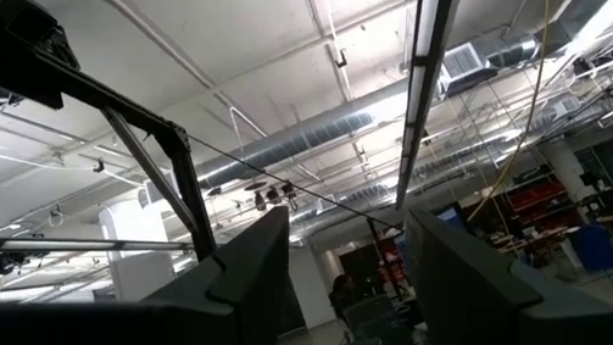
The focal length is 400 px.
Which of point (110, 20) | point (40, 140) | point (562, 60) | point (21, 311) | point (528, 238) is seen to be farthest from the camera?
point (528, 238)

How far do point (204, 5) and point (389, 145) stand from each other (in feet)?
11.075

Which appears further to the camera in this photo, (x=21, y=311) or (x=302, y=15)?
(x=302, y=15)

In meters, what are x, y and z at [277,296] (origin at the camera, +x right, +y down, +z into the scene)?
(-0.006, 0.027, 0.089)

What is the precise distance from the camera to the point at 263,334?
77 millimetres

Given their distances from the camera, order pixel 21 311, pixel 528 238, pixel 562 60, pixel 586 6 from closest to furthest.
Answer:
pixel 21 311 → pixel 586 6 → pixel 562 60 → pixel 528 238

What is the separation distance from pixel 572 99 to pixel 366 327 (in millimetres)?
4245

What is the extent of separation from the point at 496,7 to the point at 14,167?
13.999 feet

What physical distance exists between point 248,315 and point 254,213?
533.0 centimetres

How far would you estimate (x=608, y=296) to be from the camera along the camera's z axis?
4.186m

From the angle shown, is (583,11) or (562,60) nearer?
(583,11)

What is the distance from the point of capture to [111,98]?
0.673 meters

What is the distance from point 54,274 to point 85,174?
1.998 m

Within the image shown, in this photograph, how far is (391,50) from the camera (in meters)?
3.439

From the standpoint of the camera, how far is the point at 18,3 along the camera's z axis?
1.522 ft

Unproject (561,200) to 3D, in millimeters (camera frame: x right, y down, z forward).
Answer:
(3328, 365, 5112)

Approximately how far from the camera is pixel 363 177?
17.769ft

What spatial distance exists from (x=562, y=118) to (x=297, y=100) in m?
3.569

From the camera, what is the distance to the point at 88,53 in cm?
243.8

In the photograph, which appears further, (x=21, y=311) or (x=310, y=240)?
(x=310, y=240)

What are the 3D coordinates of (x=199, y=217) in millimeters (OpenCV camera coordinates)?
(-227, 95, 845)

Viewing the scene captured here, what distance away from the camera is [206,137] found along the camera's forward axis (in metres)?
3.845

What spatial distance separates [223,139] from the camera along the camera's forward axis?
13.130 ft
